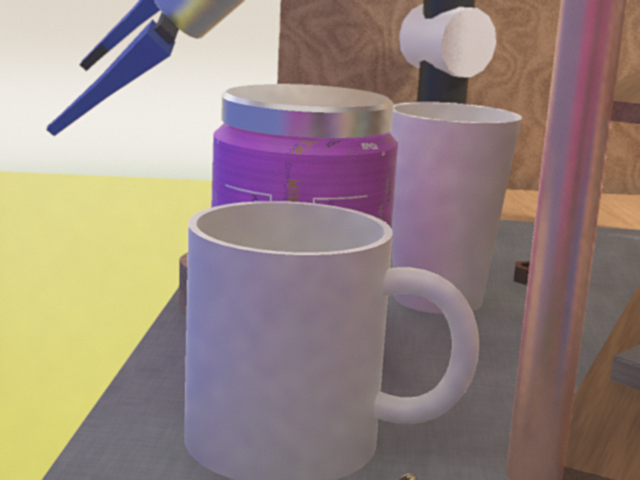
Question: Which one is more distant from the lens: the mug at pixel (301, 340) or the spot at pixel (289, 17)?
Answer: The spot at pixel (289, 17)

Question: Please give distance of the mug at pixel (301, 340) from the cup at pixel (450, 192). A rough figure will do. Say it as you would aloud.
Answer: Two hundred six millimetres

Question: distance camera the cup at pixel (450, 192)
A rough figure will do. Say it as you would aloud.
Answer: Five hundred thirty-one millimetres

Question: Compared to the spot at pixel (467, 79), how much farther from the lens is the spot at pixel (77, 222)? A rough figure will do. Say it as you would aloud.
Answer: Three thousand two hundred thirty-four millimetres

